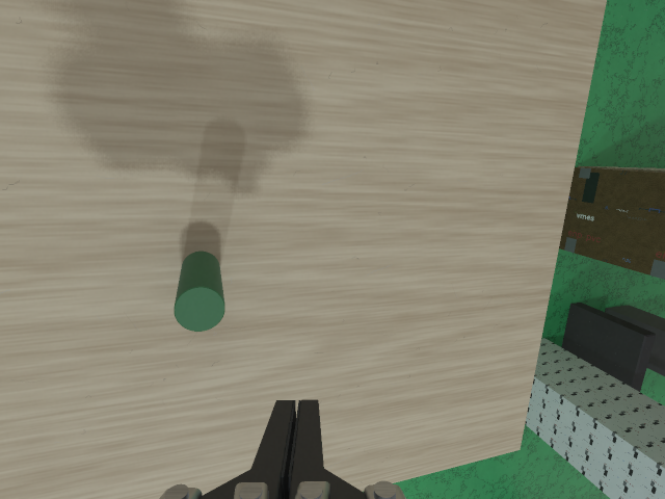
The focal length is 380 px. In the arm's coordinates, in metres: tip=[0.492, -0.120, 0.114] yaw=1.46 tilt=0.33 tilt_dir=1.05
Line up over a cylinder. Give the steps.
Cylinder: at (200, 293)
Going straight down, the gripper lands at: (242, 258)
Gap right in the image ~ -0.030 m
Gap up in the image ~ 0.006 m, ignoring height (the point only appears below the landing spot because of the viewpoint)
Image right, in the arm's axes = (cos(yaw), sin(yaw)) = (cos(1.46), sin(1.46)) = (0.111, 0.994)
Image up, in the arm's axes = (-sin(yaw), cos(yaw)) = (-0.994, 0.111)
Move = gap right * image right + gap up * image up = -0.030 * (0.111, 0.994) + 0.006 * (-0.994, 0.111) = (-0.009, -0.029) m
Target = tip + move = (0.492, -0.120) + (-0.009, -0.029) = (0.483, -0.149) m
Length of the move = sqrt((-0.009)**2 + (-0.029)**2) = 0.030 m
Lined up before the move (within 0.02 m)? 0.030 >= 0.02, so no
